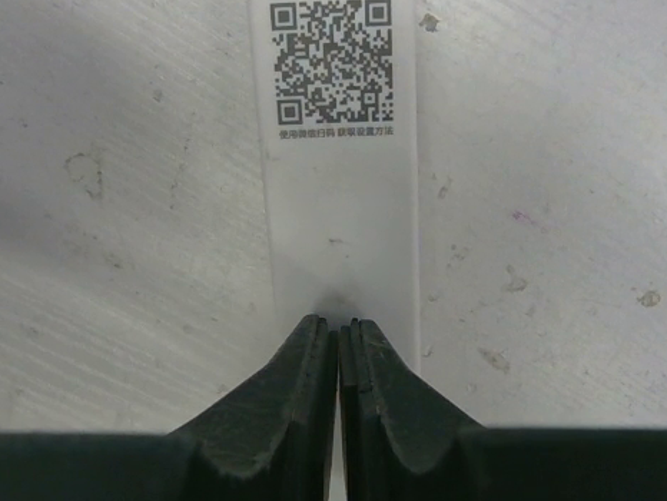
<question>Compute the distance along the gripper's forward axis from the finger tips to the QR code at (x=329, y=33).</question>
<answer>3.6 centimetres</answer>
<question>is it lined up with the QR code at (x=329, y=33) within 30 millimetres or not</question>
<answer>nope</answer>
